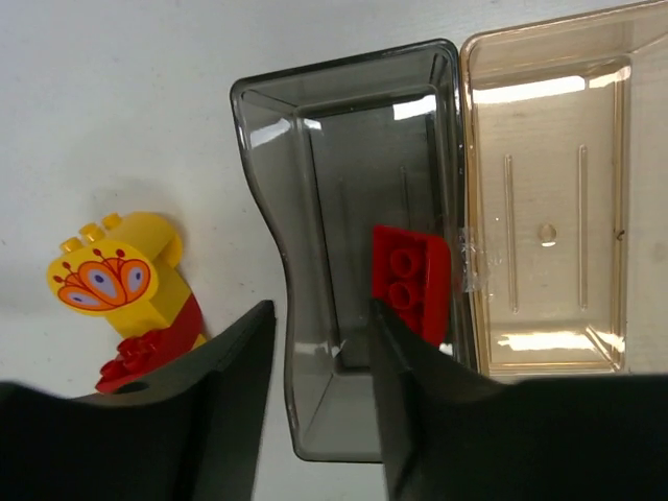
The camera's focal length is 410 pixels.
nearer the camera? point (x=540, y=54) or point (x=537, y=293)
Reply in plain English.

It's point (x=540, y=54).

Camera-to-point (x=278, y=384) range? Reply in plain English.

Depth: 25.0 cm.

Identify the one closer to the camera: point (x=39, y=187) or point (x=568, y=269). Reply in plain English.

Point (x=568, y=269) is closer to the camera.

Find the distance between point (x=96, y=211) and the camera. Reply in plain English.

Its depth is about 24.4 cm.

Report the point-to-point distance between point (x=39, y=187) and point (x=568, y=269). Reply in plain English.

Around 30.1 cm, point to point.

How far into the scene is point (x=197, y=137), counting from the camera? Reply in plain English.

Looks like 22.0 cm.

